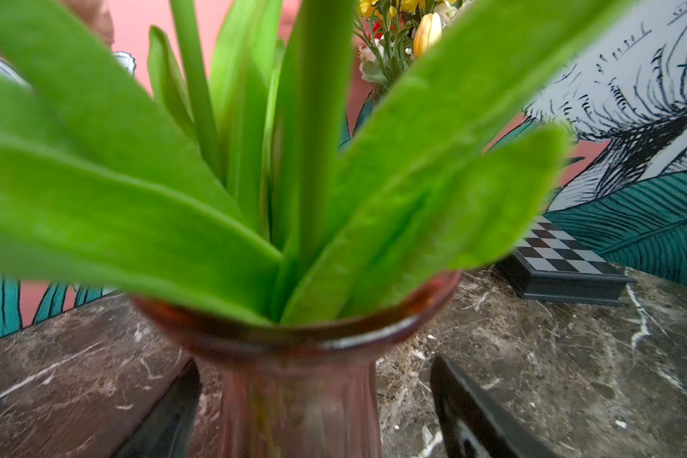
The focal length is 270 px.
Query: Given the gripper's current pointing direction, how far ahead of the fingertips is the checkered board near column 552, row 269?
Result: about 22.7 cm
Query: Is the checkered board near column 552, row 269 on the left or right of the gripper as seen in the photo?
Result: right
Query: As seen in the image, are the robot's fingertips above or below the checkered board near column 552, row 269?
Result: below
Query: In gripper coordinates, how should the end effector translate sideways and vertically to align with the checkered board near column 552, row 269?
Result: 32.3 cm right and 13.0 cm down
